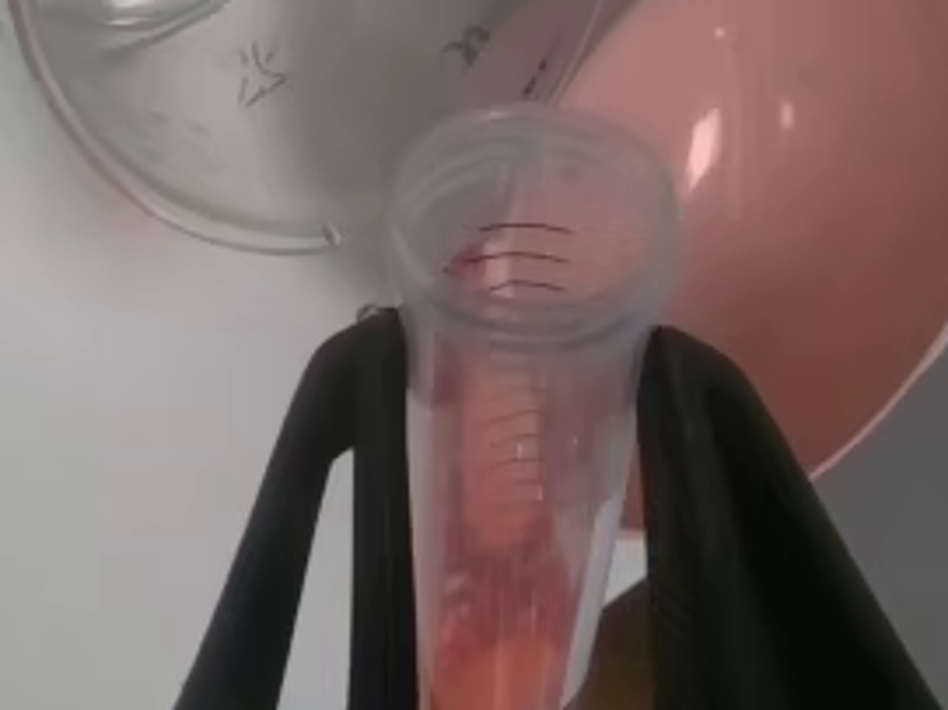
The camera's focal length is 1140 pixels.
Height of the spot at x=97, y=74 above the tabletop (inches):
0.0
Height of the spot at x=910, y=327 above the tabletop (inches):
2.6
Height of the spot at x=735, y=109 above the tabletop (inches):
0.8
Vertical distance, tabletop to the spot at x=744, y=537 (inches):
7.3
